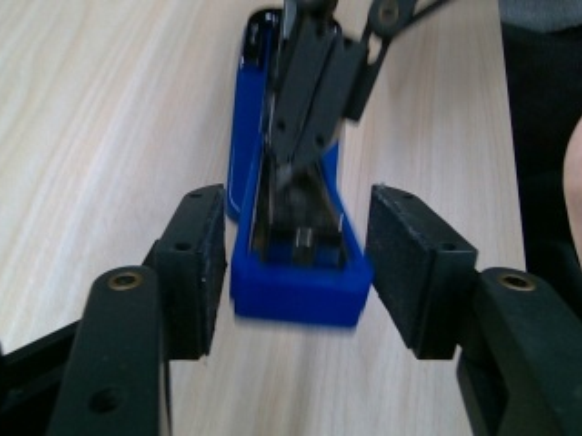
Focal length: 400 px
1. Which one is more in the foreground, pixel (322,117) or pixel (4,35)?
pixel (322,117)
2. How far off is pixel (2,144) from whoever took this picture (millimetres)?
190
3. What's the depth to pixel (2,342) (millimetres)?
150
